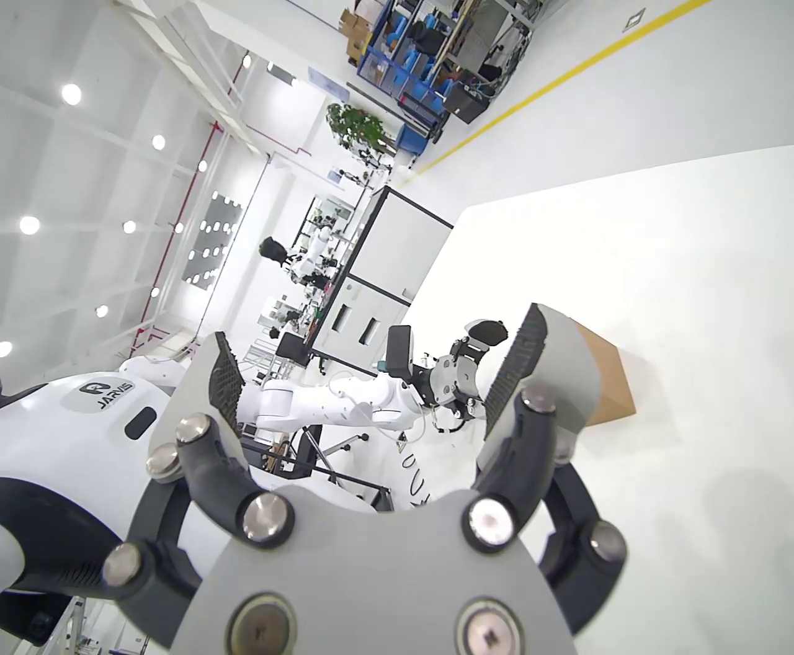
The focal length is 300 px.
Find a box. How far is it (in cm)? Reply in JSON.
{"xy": [616, 403], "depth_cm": 27.6}
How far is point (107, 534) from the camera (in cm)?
30.9
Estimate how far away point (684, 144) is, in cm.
104.4
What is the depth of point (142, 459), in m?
0.362
